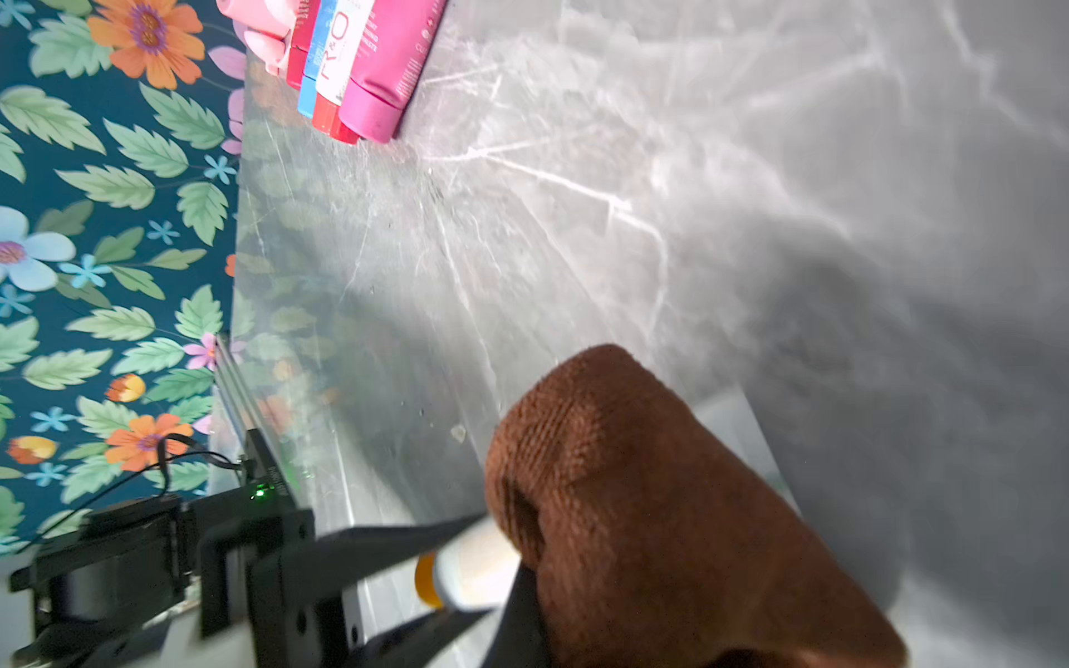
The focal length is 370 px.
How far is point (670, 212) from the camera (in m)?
0.12
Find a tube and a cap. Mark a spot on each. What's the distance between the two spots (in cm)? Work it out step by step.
Tube: pixel (402, 24), depth ≈ 18.8 cm
Cap: pixel (373, 117), depth ≈ 20.9 cm
Difference across the image ≈ 4.1 cm
Depth difference = 20.9 − 18.8 = 2.1 cm
Distance = √(difference across the image² + depth difference²) = √(4.1² + 2.1²) = 4.6 cm
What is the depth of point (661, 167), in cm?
12.6
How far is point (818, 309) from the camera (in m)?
0.10
